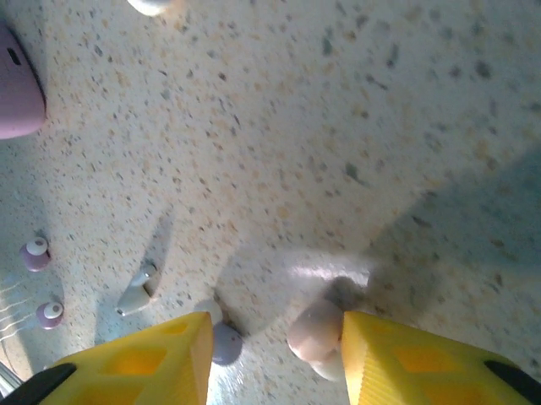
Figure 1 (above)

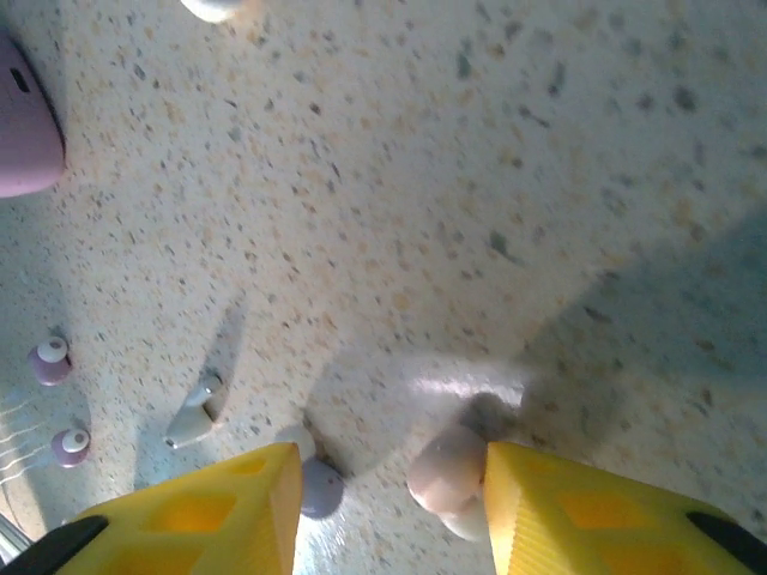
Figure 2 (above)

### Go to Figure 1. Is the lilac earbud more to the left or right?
left

